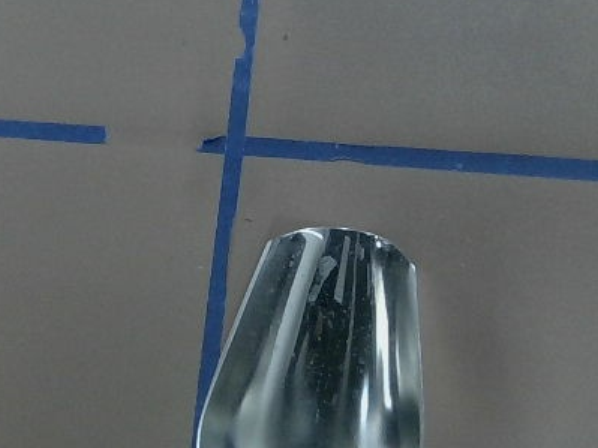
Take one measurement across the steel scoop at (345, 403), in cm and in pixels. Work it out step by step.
True size ≈ 10.1 cm
Edges: (206, 403), (421, 403)
Apparent size = 421 - 206 = 215 px
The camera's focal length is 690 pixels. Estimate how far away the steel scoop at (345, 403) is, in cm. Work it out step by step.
Depth = focal length × true size / apparent size = 690 × 10.1 / 215 = 32.4 cm
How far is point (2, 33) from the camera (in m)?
0.39
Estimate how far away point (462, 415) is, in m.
0.33
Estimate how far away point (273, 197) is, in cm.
35.0
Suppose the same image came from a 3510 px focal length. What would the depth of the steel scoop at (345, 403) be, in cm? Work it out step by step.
Depth = focal length × true size / apparent size = 3510 × 10.1 / 215 = 164.9 cm
